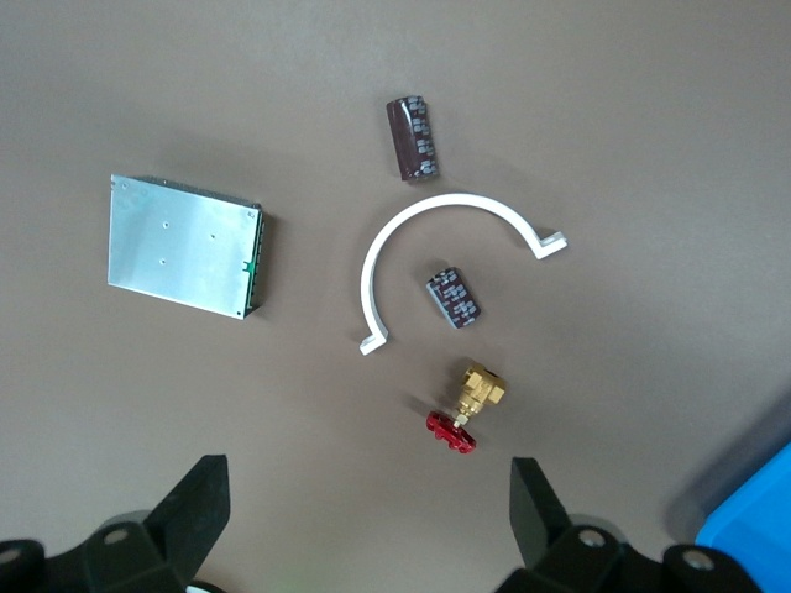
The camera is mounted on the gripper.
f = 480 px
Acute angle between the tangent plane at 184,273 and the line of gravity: 89°
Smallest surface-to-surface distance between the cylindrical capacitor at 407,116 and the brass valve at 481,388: 17.1 centimeters
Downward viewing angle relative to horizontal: 73°
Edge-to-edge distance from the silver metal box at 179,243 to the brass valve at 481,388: 19.7 centimeters
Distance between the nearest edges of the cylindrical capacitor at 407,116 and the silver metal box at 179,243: 11.8 centimeters
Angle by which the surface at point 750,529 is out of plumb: 89°
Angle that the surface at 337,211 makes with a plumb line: 90°
